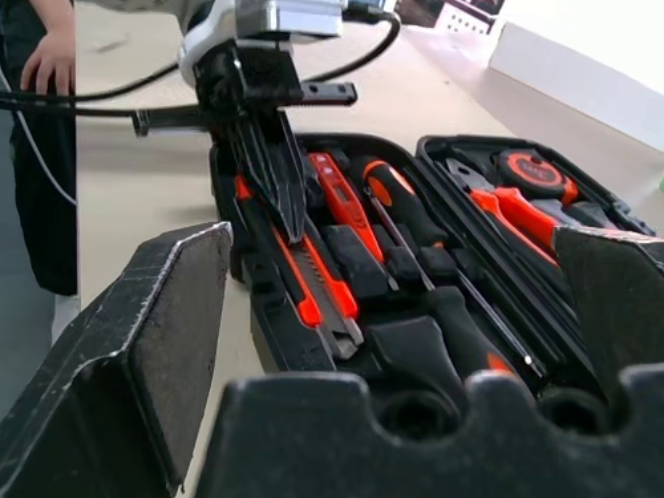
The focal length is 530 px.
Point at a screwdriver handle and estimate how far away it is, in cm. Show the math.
Location: (393, 190)
Endpoints: (388, 211), (413, 191)
Apparent span = √((413 - 388)² + (211 - 191)²) = 32 px
Physical span ≈ 2.0 cm
Distance = focal length × physical span / apparent span = 530 × 2.0 / 32 = 33.1 cm
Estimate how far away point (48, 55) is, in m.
0.751
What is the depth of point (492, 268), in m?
0.278
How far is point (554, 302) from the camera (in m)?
0.258
